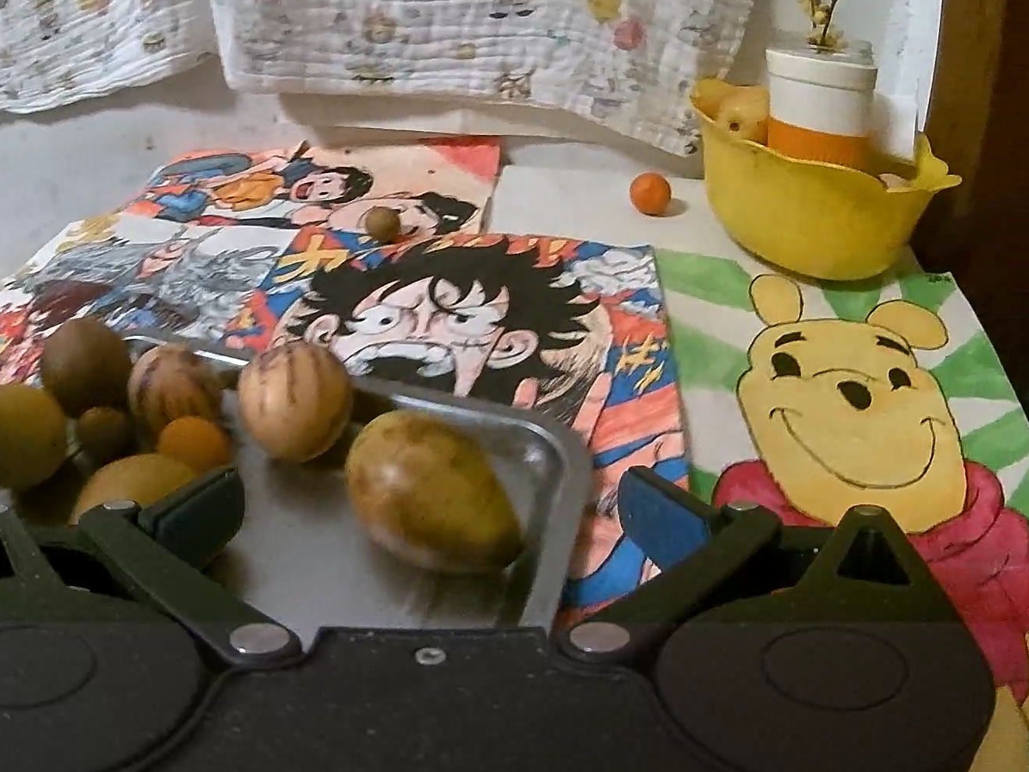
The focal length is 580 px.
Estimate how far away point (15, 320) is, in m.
0.368
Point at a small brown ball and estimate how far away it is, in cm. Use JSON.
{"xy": [381, 223], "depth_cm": 42.6}
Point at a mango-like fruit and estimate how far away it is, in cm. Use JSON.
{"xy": [432, 503], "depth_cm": 19.3}
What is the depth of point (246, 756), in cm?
3.8
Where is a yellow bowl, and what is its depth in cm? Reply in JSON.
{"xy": [812, 208], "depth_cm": 30.5}
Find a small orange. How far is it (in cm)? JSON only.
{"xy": [195, 444], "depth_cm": 24.0}
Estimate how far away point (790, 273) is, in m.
0.367
